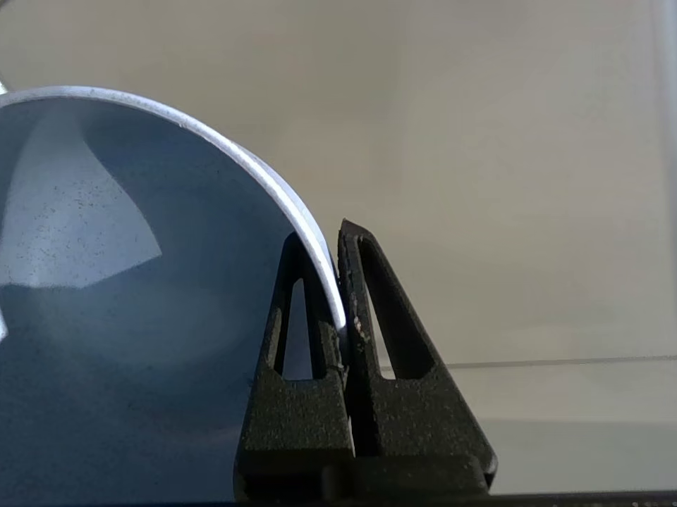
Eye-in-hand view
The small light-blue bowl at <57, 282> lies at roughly 0.150 meters from the camera.
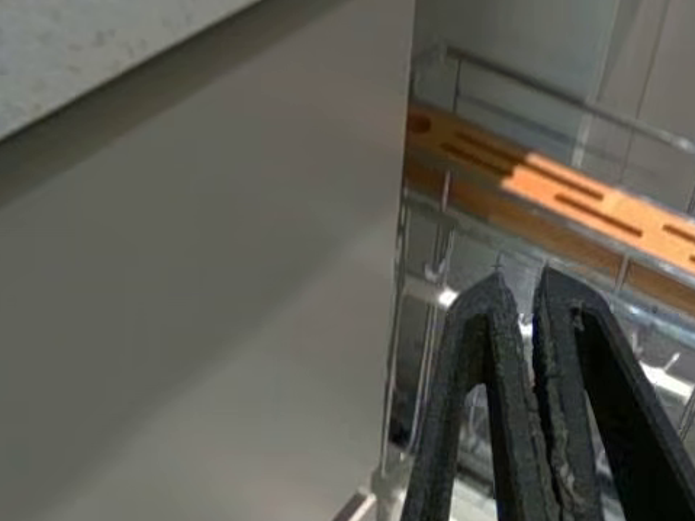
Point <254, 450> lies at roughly 0.431 meters from the camera.
